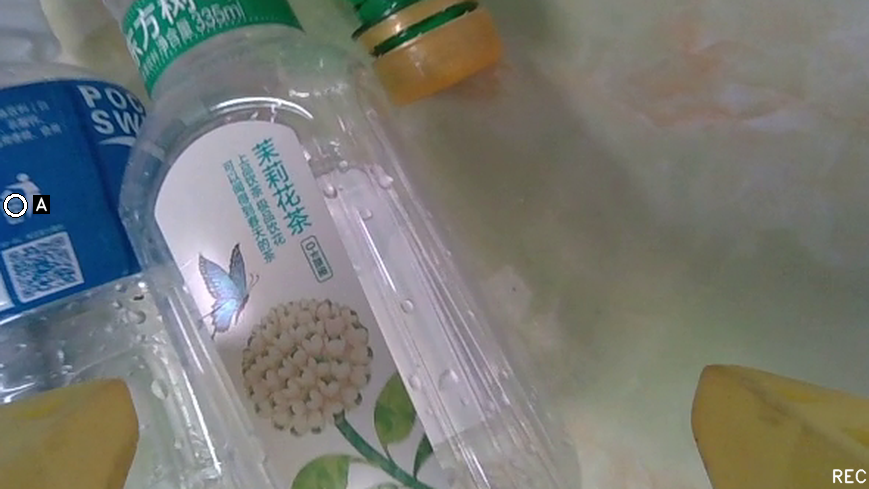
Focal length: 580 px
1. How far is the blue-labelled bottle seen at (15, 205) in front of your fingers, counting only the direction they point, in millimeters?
~32 mm
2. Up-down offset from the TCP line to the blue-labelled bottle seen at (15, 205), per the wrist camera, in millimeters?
19 mm up
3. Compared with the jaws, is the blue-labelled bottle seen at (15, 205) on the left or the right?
left
